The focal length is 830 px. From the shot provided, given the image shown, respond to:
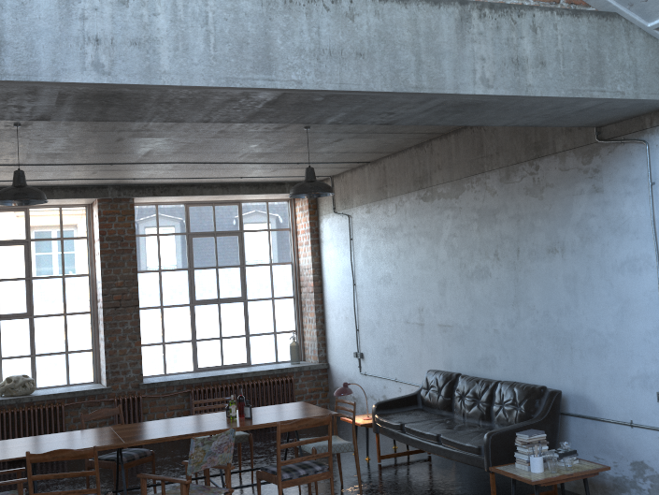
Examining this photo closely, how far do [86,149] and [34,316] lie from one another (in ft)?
15.0

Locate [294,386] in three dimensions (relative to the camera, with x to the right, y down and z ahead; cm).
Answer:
(-57, 230, 1383)

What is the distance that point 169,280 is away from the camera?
14.0m

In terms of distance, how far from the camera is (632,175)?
7.08 metres

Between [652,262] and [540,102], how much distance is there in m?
1.85

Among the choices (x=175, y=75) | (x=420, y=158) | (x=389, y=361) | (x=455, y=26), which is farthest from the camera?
(x=389, y=361)

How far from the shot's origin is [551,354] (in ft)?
27.2

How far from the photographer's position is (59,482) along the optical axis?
33.5 ft

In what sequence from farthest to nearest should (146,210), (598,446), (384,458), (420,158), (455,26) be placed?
(146,210) > (420,158) > (384,458) > (598,446) > (455,26)

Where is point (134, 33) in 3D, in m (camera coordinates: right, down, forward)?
(-1.14, -1.25, 4.83)

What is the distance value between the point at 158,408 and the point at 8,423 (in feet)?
7.06

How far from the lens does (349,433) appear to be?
39.3 ft

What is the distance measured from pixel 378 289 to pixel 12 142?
17.8ft

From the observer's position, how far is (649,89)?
6.25 metres

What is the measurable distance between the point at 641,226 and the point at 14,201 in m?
5.84

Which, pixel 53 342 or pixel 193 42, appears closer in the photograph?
pixel 193 42

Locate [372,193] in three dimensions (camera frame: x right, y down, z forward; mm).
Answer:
(628, -791, 12044)

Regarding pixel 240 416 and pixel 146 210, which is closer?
pixel 240 416

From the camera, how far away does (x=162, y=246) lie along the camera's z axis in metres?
13.9

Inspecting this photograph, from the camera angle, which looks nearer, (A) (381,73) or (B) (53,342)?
(A) (381,73)

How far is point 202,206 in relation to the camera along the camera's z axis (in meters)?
14.2

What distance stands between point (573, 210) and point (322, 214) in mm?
6550

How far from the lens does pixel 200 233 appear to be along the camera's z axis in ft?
46.5
